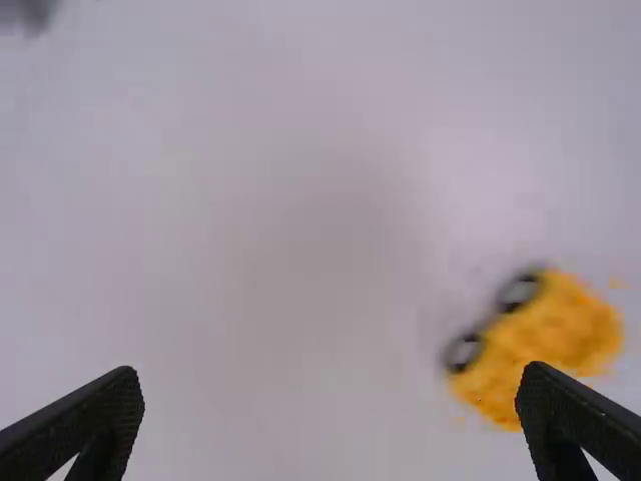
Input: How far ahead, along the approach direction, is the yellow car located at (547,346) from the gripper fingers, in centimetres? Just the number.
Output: 10.3
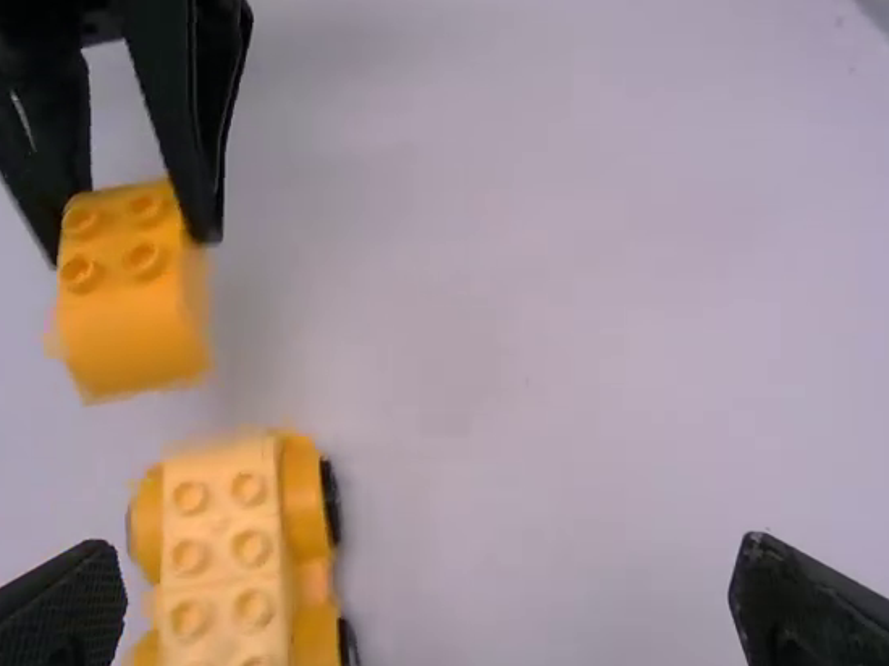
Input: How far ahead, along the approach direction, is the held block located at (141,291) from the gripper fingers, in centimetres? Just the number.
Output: 7.1
